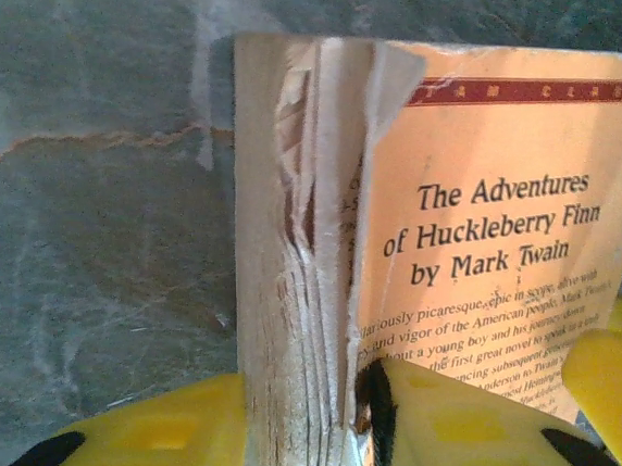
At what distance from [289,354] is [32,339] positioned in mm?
48

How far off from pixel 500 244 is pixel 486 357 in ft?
0.092

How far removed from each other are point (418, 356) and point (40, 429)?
77 mm

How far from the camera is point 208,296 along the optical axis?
0.294 ft

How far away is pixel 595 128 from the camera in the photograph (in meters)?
0.086

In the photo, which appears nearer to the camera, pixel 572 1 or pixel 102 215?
pixel 102 215

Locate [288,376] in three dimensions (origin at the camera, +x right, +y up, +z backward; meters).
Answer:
(-0.004, -0.026, -0.077)

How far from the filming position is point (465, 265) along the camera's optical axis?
85 mm

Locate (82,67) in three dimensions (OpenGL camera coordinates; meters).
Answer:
(-0.037, 0.026, -0.067)

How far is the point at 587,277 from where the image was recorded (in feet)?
0.345

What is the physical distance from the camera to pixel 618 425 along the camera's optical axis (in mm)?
90

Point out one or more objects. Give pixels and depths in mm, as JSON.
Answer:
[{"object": "worn page block", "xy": [287, 290], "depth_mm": 71}]

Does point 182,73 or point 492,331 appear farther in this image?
point 492,331

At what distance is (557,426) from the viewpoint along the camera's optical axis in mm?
64

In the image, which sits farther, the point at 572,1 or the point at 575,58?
the point at 572,1

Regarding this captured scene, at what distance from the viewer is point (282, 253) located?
69 mm

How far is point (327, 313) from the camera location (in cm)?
7.2
